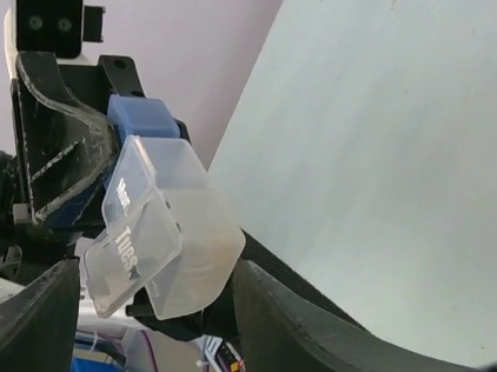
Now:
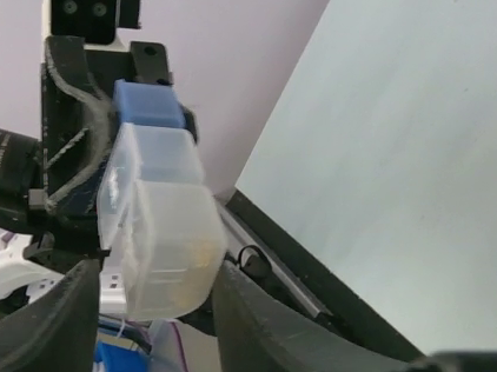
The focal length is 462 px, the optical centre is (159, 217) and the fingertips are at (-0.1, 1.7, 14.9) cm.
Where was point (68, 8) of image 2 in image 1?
[34, 24]
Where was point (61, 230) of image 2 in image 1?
[30, 242]
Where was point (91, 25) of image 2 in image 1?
[57, 40]
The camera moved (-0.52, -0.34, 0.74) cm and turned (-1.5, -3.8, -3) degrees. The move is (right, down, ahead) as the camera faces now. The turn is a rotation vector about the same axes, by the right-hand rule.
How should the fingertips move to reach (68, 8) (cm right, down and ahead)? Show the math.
In image 1: (34, 24)
Lens distortion: small
With the camera's turn undone = (34, 24) rotated by (1.5, 3.8, 3) degrees = (76, 7)
Disparity in x = 76 - 68 = 8 px, too small to triangulate
Depth ≈ 27.6 cm
Right of the camera = (x - centre x) × depth / focal length = (68 - 159) × 27.6 / 462 = -5.4 cm
Down from the camera = (y - centre y) × depth / focal length = (8 - 217) × 27.6 / 462 = -12.5 cm
From the fingertips = (right, down, depth) - fingertips = (-5.4, -12.5, 27.6) - (-0.1, 1.7, 14.9) = (-5.3, -14.2, 12.7) cm
Is that point where the fingertips would close? no
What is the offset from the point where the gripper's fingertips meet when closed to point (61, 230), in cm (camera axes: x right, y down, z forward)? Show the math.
In image 1: (30, 242)
Lens distortion: small
With the camera's turn undone = (30, 242) rotated by (1.5, 3.8, 3) degrees = (62, 224)
Disparity in y = 224 - 230 = -6 px, too small to triangulate
Depth ≈ 35.8 cm
Right of the camera = (x - centre x) × depth / focal length = (61 - 159) × 35.8 / 462 = -7.6 cm
Down from the camera = (y - centre y) × depth / focal length = (230 - 217) × 35.8 / 462 = 1.0 cm
From the fingertips = (right, down, depth) - fingertips = (-7.6, 1.0, 35.8) - (-0.1, 1.7, 14.9) = (-7.5, -0.7, 20.9) cm
Is that point where the fingertips would close? no
